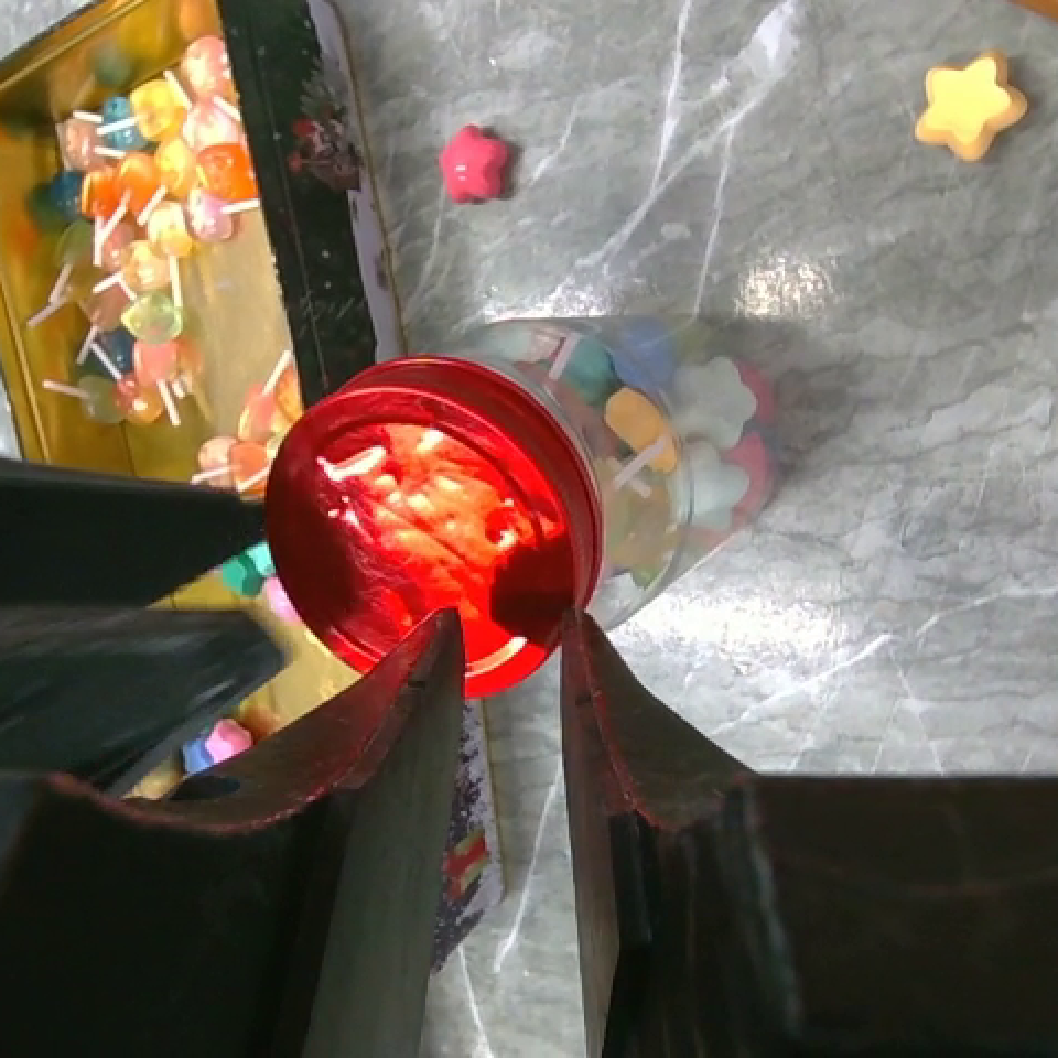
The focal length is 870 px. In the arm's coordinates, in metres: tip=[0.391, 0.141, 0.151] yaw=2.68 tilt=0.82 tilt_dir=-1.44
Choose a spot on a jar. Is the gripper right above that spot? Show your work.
Jar: at (549, 468)
Going straight down, the gripper lands at: (524, 623)
Gap right in the picture ≈ 0.005 m
Gap up in the picture ≈ 0.028 m
Picture right, in the arm's axes = (cos(yaw), sin(yaw)) = (cos(2.68), sin(2.68)) = (-0.895, 0.445)
Picture up, in the arm's axes = (-sin(yaw), cos(yaw)) = (-0.445, -0.895)
Move = gap right * picture right + gap up * picture up = 0.005 * (-0.895, 0.445) + 0.028 * (-0.445, -0.895) = (-0.017, -0.023) m
Target = tip + move = (0.391, 0.141) + (-0.017, -0.023) = (0.374, 0.118) m
Length of the move = sqrt((-0.017)^2 + (-0.023)^2) = 0.029 m
Lined up (within 0.02 m)? 0.029 >= 0.02, so no
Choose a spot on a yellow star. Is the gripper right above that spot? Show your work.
Yellow star: at (975, 104)
Going straight down, the gripper lands at: (524, 623)
Gap right in the picture ≈ 0.052 m
Gap up in the picture ≈ 0.102 m
Picture right, in the arm's axes = (cos(yaw), sin(yaw)) = (cos(2.68), sin(2.68)) = (-0.895, 0.445)
Picture up, in the arm's axes = (-sin(yaw), cos(yaw)) = (-0.445, -0.895)
Move = gap right * picture right + gap up * picture up = 0.052 * (-0.895, 0.445) + 0.102 * (-0.445, -0.895) = (-0.092, -0.068) m
Target = tip + move = (0.391, 0.141) + (-0.092, -0.068) = (0.299, 0.073) m
Length of the move = sqrt((-0.092)^2 + (-0.068)^2) = 0.114 m
Lined up (within 0.02 m)? 0.114 >= 0.02, so no
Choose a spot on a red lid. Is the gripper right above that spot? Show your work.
Red lid: at (426, 490)
Going straight down, the gripper lands at: (524, 623)
Gap right in the picture ≈ -0.017 m
Gap up in the picture ≈ 0.023 m
Picture right, in the arm's axes = (cos(yaw), sin(yaw)) = (cos(2.68), sin(2.68)) = (-0.895, 0.445)
Picture up, in the arm's axes = (-sin(yaw), cos(yaw)) = (-0.445, -0.895)
Move = gap right * picture right + gap up * picture up = -0.017 * (-0.895, 0.445) + 0.023 * (-0.445, -0.895) = (0.005, -0.028) m
Target = tip + move = (0.391, 0.141) + (0.005, -0.028) = (0.396, 0.113) m
Length of the move = sqrt(0.005^2 + (-0.028)^2) = 0.028 m
Lined up (within 0.02 m)? 0.028 >= 0.02, so no
